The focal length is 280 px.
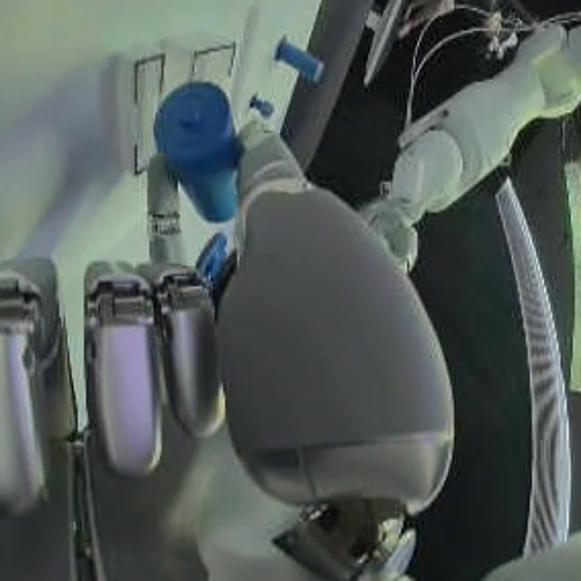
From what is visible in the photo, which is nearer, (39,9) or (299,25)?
(39,9)

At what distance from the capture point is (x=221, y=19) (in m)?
0.133

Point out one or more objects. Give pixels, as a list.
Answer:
- short blue cylinder (199, 146)

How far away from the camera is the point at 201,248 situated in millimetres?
325

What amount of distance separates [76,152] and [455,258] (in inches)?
80.88

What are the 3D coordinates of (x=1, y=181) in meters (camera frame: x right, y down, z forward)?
(-0.112, -0.030, 0.063)

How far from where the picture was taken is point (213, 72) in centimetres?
13.2

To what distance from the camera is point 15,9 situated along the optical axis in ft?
0.120

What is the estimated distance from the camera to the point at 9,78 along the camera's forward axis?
0.048 metres

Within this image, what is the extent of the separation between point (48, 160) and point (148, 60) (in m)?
0.059

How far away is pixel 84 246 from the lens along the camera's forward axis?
13.1cm

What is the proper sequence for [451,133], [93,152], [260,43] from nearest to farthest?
[93,152] → [260,43] → [451,133]

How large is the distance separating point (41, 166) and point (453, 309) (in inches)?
73.06

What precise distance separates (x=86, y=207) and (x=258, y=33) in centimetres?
16.6

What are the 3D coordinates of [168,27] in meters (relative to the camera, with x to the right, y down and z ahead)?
(-0.057, -0.106, 0.102)

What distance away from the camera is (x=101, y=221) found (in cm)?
13.4

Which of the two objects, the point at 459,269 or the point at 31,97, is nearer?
the point at 31,97

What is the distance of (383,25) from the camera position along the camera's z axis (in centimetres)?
127.4
